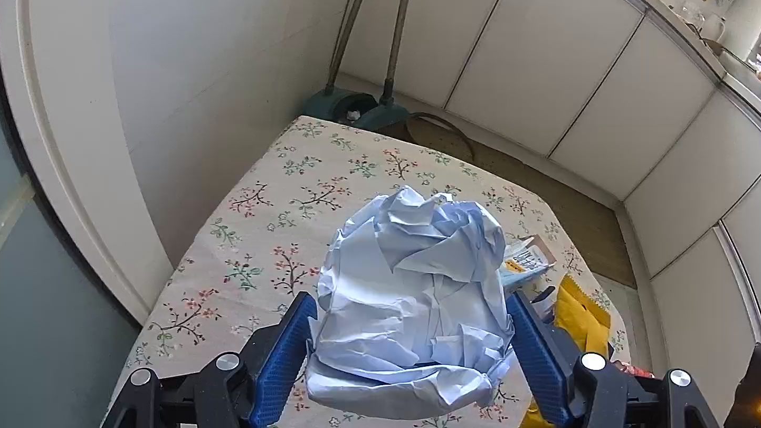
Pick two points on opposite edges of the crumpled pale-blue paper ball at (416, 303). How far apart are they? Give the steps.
Physical size ≈ 6.7 cm
Endpoints: (317, 295), (508, 312)
Size in the image = √((508 − 317)² + (312 − 295)²) = 192 px
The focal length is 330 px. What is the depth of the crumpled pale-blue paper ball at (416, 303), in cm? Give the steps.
Distance = focal length × physical size ÷ size in the image = 330 × 6.7 ÷ 192 = 11.5 cm
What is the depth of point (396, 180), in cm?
43.8
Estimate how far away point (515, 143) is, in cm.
105.9
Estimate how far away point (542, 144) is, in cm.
103.0
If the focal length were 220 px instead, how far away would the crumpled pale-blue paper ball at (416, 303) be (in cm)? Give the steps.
Distance = focal length × physical size ÷ size in the image = 220 × 6.7 ÷ 192 = 7.7 cm
